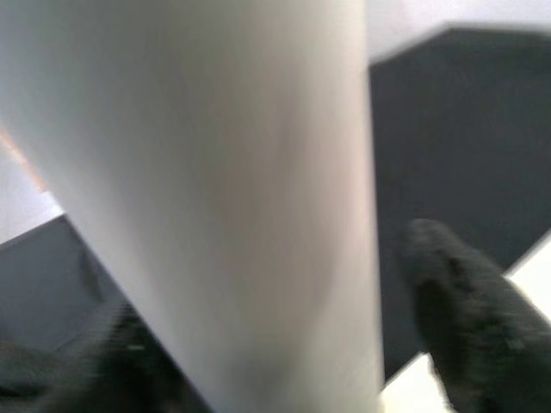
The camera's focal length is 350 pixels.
1. is the point at [454, 386] nearer to camera compared to the point at [81, 124]
No
2. Depth to the point at [302, 211], please. (in inches) Roughly is fine.
2 inches
3. Could you work out the distance between the point at [454, 386] and the point at [217, 295] (inches)? Roughly is fine.
2 inches
